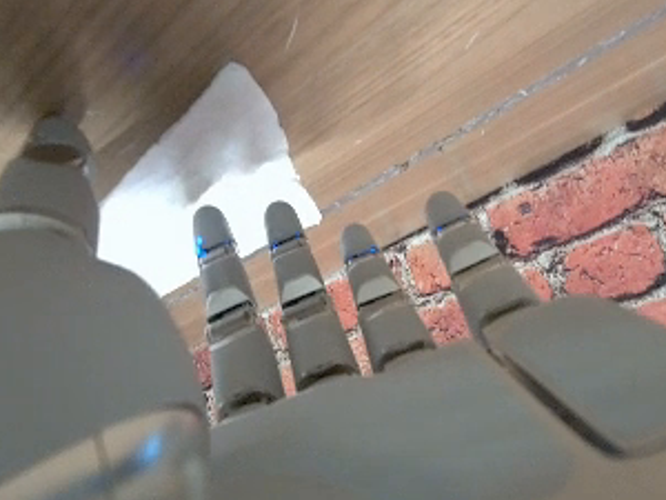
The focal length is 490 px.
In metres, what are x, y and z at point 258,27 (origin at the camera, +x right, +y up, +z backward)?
(-0.021, 0.056, -0.135)

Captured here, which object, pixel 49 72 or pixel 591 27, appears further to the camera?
pixel 591 27

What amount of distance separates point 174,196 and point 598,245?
18.47 inches

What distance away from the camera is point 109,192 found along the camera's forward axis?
6.62 inches

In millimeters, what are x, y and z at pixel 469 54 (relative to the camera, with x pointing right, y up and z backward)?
(53, 72, -212)

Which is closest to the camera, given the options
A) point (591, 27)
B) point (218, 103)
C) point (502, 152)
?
point (218, 103)

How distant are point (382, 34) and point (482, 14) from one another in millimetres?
43

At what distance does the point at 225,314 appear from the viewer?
0.402 feet

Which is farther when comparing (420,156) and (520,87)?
(420,156)

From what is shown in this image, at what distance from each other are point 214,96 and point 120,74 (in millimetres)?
32

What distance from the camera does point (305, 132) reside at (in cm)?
20.6

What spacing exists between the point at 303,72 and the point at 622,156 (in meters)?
0.45

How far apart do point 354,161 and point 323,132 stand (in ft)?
0.19

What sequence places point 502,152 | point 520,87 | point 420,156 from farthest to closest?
point 502,152, point 420,156, point 520,87

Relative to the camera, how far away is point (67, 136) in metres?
0.12

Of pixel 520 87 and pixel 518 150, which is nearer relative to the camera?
pixel 520 87

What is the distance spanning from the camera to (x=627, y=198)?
0.52 metres

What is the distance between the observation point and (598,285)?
0.52 m

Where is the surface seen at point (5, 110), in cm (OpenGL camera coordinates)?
(-8.3, 3.3, -11.7)

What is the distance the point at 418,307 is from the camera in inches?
23.04

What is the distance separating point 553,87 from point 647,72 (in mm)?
104

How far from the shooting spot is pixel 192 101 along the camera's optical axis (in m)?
0.15

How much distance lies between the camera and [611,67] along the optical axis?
320 mm
